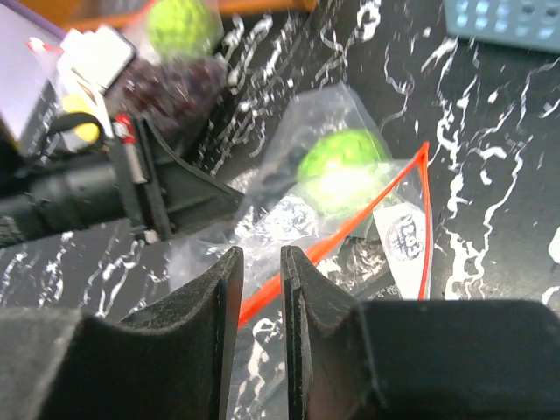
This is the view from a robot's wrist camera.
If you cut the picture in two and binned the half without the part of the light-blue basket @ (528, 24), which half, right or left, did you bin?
left
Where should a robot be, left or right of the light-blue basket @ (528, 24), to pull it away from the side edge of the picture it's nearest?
left
